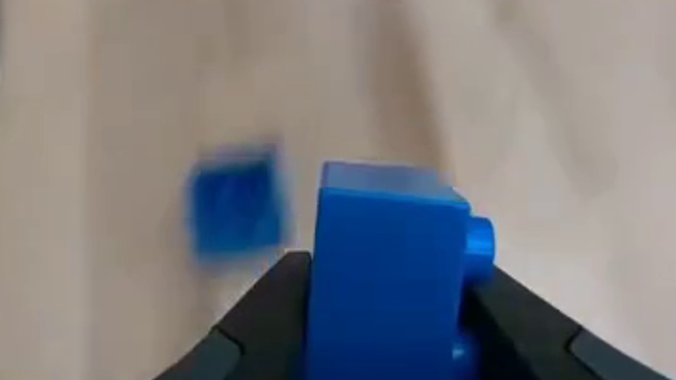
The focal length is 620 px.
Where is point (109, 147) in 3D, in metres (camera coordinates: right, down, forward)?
(-0.093, -0.017, 0.248)

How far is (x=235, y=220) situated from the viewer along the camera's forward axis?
21.4 cm

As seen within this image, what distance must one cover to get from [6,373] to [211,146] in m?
0.110

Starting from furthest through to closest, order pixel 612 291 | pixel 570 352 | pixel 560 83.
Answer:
pixel 560 83 > pixel 612 291 > pixel 570 352

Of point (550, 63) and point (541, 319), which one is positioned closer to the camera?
point (541, 319)

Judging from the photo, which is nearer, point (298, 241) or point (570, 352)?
point (570, 352)

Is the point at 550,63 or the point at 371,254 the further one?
the point at 550,63

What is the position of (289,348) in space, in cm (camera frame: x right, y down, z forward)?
(-0.6, 1.8, 7.0)

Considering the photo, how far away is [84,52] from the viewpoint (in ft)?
0.876

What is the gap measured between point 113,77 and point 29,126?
4.0 centimetres

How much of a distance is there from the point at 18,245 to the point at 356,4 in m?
0.170

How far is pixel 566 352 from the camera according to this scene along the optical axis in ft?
0.229

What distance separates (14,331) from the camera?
0.222 meters

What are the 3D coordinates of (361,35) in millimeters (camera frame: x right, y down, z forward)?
(10, -66, 264)

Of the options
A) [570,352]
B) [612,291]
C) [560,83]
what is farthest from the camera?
[560,83]

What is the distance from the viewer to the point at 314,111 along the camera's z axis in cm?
25.1

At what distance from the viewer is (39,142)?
251 mm

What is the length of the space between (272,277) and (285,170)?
0.151 metres

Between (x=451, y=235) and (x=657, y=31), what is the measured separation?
8.91 inches

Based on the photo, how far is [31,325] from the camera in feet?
0.730

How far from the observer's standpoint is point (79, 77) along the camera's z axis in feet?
0.861

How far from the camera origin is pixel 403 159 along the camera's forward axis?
0.241m
